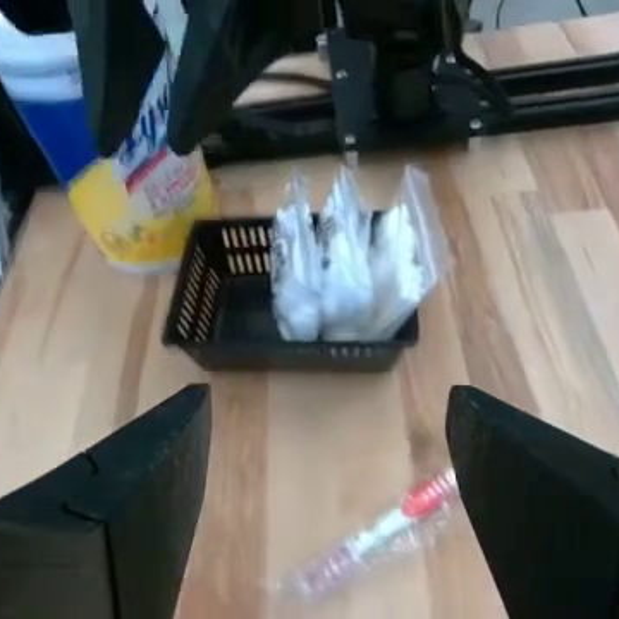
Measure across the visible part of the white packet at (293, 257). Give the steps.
Actual size ≈ 3.2 cm
Edge pixels: (270, 257), (320, 257)
Size in the image = 320 − 270 = 50 px
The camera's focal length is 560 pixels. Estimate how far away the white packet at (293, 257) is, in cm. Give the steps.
Depth = focal length × actual size / size in the image = 560 × 3.2 / 50 = 35.8 cm
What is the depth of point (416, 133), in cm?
48.8
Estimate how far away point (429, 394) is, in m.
0.357
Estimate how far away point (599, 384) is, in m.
0.344
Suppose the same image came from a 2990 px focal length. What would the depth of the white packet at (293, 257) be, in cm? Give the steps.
Depth = focal length × actual size / size in the image = 2990 × 3.2 / 50 = 191.4 cm
